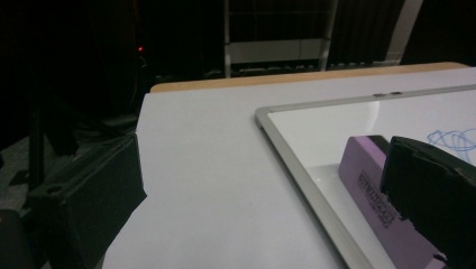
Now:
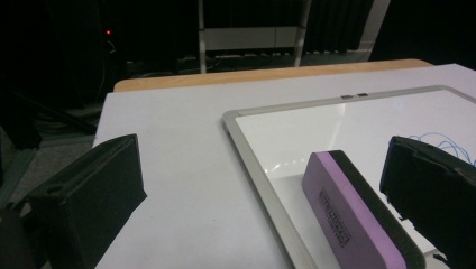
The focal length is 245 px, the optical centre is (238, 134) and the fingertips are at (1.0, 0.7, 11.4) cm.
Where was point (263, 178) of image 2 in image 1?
[298, 166]
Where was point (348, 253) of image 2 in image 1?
[393, 233]
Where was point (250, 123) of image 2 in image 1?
[283, 118]
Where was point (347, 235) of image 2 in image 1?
[392, 214]
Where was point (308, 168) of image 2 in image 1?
[345, 155]
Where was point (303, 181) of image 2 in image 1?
[340, 169]
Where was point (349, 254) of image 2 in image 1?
[394, 234]
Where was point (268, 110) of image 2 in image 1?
[300, 107]
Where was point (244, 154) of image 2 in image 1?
[278, 145]
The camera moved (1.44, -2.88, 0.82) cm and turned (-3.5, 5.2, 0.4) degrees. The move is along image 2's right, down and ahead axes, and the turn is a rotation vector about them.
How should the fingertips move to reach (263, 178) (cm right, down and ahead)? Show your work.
Match in image 1: (298, 166)
Lens distortion: small
With the camera's turn undone = (298, 166) rotated by (3.5, -5.2, -0.4) degrees = (275, 150)
Shift in y = 150 − 178 = -28 px
Pixels from centre = 150 − 134 = 16 px
Depth = (focal length × move down − pixels from centre × move ahead) / shift = (245 × (-2.88) − 16 × 0.82) / (-28) = (-705.6 − 13.12) / (-28) = -718.72 / (-28) = 25.7 cm
Right of the camera = (x − centre x) × depth / focal length = (263 − 238) × 25.7 / 245 = 2.6 cm
Down from the camera = (y − centre y) × depth / focal length = (178 − 134) × 25.7 / 245 = 4.6 cm
From the fingertips = (right, down, depth) − fingertips = (2.6, 4.6, 25.7) − (1.0, 0.7, 11.4) = (1.6, 3.9, 14.3) cm
Would closing now pinch that exact spot? no
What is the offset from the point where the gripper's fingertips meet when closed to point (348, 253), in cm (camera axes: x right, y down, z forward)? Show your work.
Match in image 1: (393, 233)
Lens distortion: small
With the camera's turn undone = (393, 233) rotated by (3.5, -5.2, -0.4) degrees = (361, 211)
Shift in y = 211 − 253 = -42 px
Pixels from centre = 211 − 134 = 77 px
Depth = (focal length × move down − pixels from centre × move ahead) / shift = (245 × (-2.88) − 77 × 0.82) / (-42) = (-705.6 − 63.14) / (-42) = -768.74 / (-42) = 18.3 cm
Right of the camera ≈ 8.4 cm
Down from the camera ≈ 9.0 cm
From the fingertips = (right, down, depth) − fingertips = (8.4, 9.0, 18.3) − (1.0, 0.7, 11.4) = (7.4, 8.3, 6.9) cm
Would closing now pinch that exact spot? no
